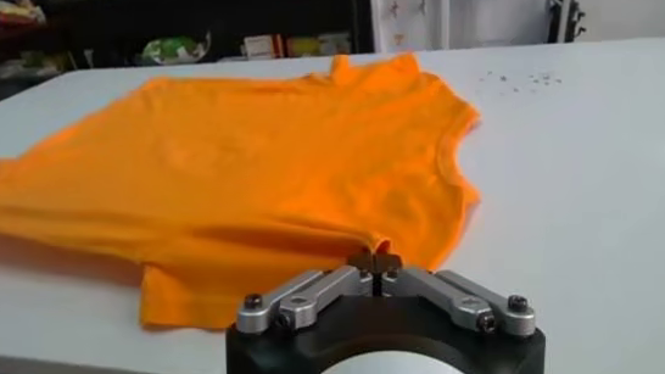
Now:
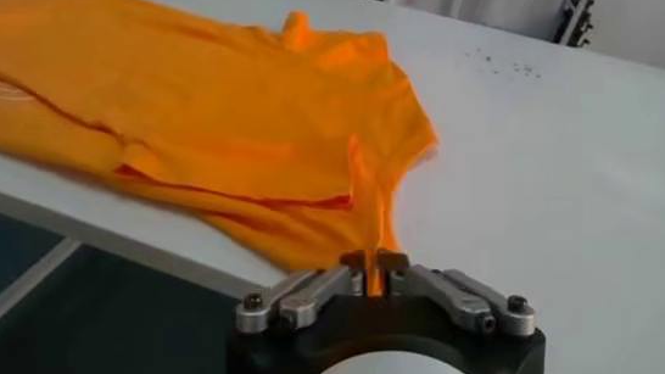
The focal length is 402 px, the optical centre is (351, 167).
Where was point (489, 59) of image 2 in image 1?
[503, 78]
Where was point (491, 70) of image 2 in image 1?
[509, 88]
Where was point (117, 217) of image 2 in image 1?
[182, 355]
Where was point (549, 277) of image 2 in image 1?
out of view
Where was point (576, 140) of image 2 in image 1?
[627, 136]
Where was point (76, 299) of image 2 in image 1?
out of view
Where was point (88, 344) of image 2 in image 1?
out of view
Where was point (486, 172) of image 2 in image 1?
[547, 197]
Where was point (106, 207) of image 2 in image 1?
[169, 347]
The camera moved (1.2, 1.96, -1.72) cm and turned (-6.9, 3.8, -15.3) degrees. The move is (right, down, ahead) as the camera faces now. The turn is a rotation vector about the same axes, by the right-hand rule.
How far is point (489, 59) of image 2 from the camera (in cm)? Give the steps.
In image 1: (503, 78)
Lens distortion: small
With the camera's turn undone = (503, 78) rotated by (6.9, -3.8, 15.3) degrees = (502, 70)
Shift in x = 502 - 489 = 13 px
Pixels from centre = 502 - 351 = 151 px
Depth = (focal length * move right - pixels from centre * move ahead) / shift = (402 * 1.2 - 151 * (-1.72)) / 13 = (482.4 - (-259.72)) / 13 = 742.12 / 13 = 57.1 cm
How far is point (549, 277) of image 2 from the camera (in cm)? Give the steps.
In image 1: out of view, so can't triangulate
Estimated depth: about 28.3 cm
